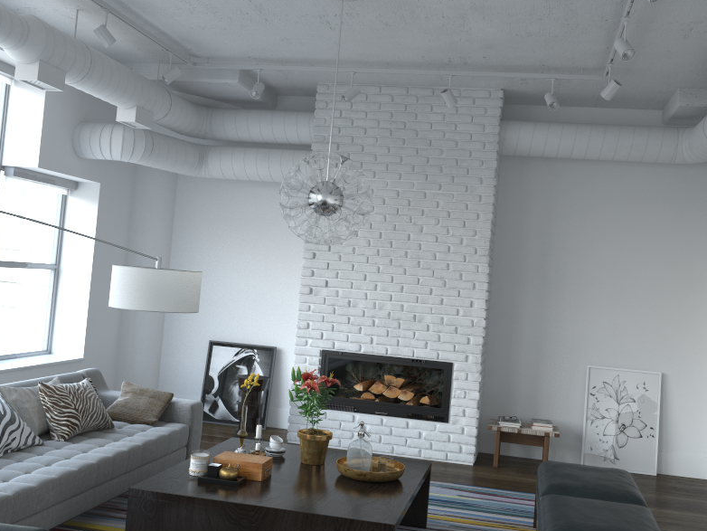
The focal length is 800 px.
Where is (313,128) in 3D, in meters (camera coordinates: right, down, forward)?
(-0.36, -1.24, 7.18)

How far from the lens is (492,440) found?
733 centimetres

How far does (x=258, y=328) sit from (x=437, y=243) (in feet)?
6.77

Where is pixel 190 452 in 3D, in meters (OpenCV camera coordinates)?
(-1.13, 1.30, 5.65)

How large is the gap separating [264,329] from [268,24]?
3219 millimetres

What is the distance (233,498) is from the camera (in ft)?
12.7

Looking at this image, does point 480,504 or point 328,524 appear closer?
point 328,524

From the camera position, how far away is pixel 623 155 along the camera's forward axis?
6.75 metres

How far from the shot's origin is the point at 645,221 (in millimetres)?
7101

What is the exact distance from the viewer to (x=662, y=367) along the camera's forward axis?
7.03m

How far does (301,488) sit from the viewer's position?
164 inches

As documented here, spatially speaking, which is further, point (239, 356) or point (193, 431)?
point (239, 356)

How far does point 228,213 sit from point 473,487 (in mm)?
3608

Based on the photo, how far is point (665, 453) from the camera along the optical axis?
22.9ft

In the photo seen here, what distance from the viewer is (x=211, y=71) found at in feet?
22.7

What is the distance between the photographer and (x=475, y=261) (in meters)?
6.84

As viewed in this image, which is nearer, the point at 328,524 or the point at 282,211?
the point at 328,524

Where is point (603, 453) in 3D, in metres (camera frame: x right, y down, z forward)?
(2.20, 1.65, 7.04)

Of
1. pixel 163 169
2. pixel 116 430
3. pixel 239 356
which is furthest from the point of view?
pixel 239 356

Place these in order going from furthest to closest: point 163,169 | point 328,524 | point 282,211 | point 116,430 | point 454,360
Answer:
point 163,169 > point 454,360 > point 116,430 > point 282,211 > point 328,524

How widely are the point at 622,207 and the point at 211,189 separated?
12.9ft

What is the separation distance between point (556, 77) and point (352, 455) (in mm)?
3319

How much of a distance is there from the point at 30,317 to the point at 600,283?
37.3m
